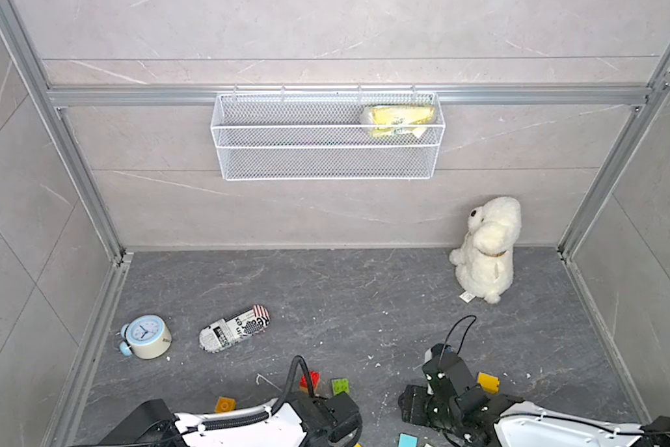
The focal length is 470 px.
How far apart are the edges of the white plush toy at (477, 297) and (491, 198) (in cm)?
22.6
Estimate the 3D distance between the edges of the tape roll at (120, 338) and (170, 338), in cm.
10.3
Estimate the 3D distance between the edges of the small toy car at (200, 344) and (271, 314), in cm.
16.5
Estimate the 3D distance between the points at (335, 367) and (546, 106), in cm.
69.8
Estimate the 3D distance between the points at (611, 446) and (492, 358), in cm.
53.8
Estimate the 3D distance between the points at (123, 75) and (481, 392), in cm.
87.0
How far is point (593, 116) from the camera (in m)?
0.992
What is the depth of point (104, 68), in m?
0.909
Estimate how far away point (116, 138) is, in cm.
102.4
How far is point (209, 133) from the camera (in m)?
0.869
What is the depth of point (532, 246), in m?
1.236
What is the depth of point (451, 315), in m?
1.101
